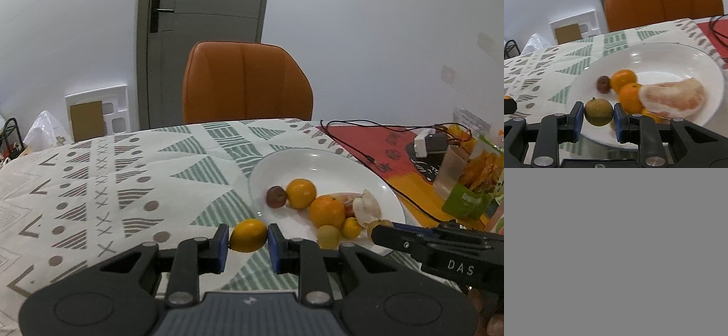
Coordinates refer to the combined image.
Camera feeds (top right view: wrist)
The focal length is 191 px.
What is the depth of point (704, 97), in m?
0.197
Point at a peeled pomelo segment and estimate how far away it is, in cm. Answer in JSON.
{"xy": [673, 99], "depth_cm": 19.1}
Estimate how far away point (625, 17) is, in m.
0.674
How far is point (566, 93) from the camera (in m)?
0.315
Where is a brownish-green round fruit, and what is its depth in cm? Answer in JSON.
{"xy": [598, 112], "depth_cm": 12.4}
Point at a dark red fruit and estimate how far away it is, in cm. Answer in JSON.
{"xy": [603, 84], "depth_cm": 27.7}
